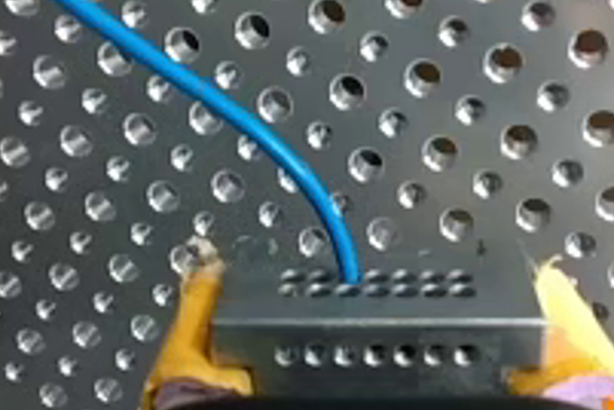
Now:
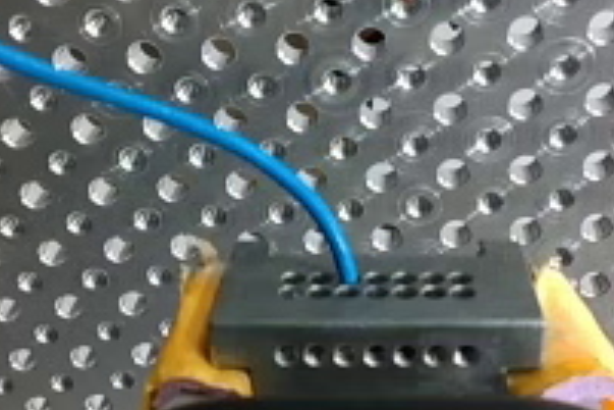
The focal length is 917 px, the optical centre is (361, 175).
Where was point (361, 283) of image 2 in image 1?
on the gripper
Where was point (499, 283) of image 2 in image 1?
on the gripper
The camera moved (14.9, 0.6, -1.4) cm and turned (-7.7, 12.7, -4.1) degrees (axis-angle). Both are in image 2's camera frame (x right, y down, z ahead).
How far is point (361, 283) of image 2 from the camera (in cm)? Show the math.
In image 1: it moves with the camera, so can't triangulate
Estimated depth ≈ 11.9 cm
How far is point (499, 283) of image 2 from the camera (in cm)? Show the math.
In image 1: it moves with the camera, so can't triangulate
Estimated depth ≈ 11.8 cm
